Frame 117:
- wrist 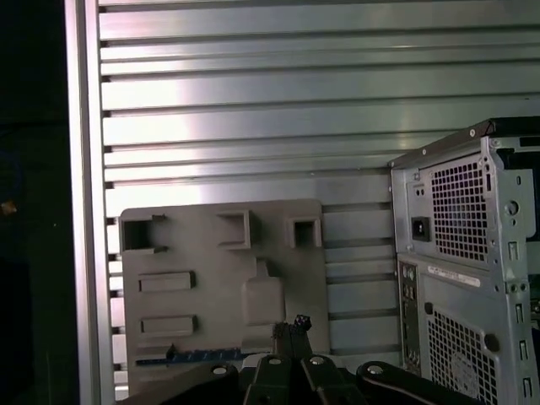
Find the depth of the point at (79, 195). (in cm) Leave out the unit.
36.6
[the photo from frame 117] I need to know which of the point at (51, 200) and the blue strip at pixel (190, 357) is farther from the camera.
point at (51, 200)
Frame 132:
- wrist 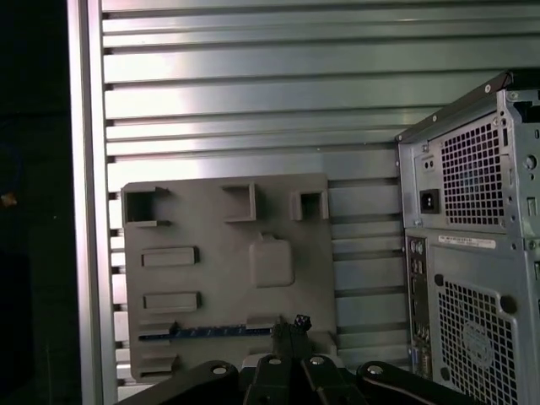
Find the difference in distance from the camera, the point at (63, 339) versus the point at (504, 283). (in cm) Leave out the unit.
92.9
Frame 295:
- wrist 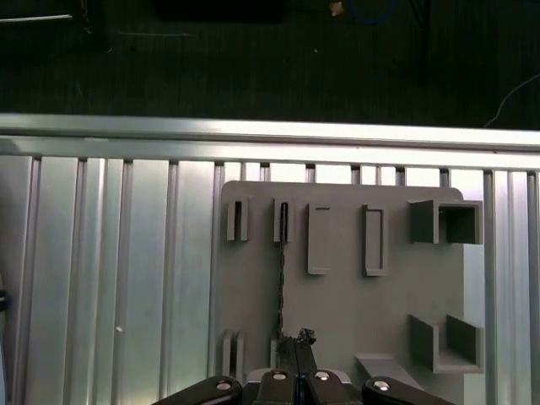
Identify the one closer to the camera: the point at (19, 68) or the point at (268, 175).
point at (268, 175)
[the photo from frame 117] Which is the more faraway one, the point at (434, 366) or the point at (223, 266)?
point at (223, 266)
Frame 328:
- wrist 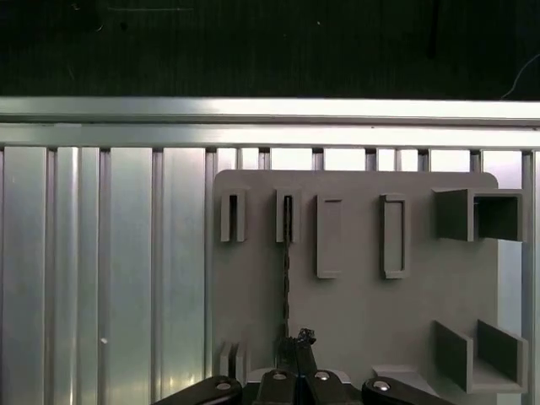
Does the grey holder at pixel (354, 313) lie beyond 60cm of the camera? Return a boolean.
false
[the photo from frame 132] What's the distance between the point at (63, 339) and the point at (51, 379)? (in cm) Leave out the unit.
13.9
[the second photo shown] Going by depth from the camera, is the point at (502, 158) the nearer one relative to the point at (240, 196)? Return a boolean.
true
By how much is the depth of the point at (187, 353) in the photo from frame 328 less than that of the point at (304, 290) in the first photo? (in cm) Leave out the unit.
11.5
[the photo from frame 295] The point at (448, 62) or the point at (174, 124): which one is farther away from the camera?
point at (448, 62)
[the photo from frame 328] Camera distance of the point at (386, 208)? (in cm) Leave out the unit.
23.3
